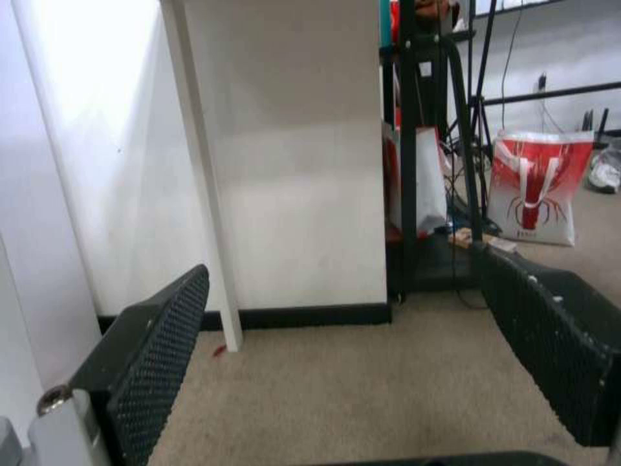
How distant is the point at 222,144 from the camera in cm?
82.6

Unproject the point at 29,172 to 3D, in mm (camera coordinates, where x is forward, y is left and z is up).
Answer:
(770, 704, 125)

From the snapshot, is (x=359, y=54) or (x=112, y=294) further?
(x=112, y=294)

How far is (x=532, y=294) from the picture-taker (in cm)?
8.6

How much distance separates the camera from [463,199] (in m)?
1.431

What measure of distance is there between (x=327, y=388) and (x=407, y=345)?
0.786 ft

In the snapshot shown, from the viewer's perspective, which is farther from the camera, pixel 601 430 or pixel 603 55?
pixel 603 55

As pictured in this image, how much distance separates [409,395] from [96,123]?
0.954 m

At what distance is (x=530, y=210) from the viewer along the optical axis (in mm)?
1187

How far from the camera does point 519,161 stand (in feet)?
3.882

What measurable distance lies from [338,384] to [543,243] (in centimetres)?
98.8

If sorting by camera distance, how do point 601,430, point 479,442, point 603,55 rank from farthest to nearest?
point 603,55 → point 479,442 → point 601,430

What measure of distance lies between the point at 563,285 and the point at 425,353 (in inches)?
30.43

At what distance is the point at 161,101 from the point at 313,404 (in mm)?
685

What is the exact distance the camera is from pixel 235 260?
0.912 meters

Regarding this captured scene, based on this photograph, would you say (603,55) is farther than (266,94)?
Yes

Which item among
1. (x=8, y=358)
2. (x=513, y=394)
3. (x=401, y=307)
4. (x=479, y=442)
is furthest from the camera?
(x=401, y=307)

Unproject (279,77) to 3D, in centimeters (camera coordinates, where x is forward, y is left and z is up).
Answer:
(77.1, 8.3, 29.7)

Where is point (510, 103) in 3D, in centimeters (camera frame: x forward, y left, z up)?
(253.0, -159.4, 82.5)

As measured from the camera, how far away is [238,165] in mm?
837

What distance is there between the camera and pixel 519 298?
92 millimetres

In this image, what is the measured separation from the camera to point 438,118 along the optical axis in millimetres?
2574

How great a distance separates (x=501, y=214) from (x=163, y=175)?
48.25 inches
